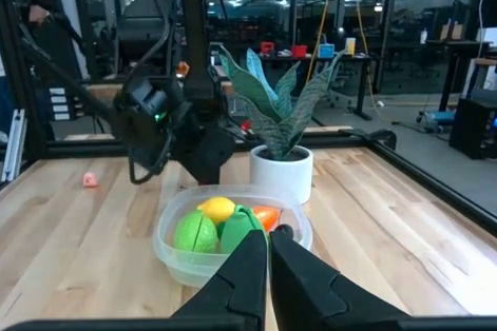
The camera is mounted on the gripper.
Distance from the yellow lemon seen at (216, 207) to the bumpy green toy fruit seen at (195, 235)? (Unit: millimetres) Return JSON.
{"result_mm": 81}
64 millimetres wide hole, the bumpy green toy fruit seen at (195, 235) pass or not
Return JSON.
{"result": true}
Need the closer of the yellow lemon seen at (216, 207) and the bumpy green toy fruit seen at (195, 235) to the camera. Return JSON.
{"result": "bumpy green toy fruit"}
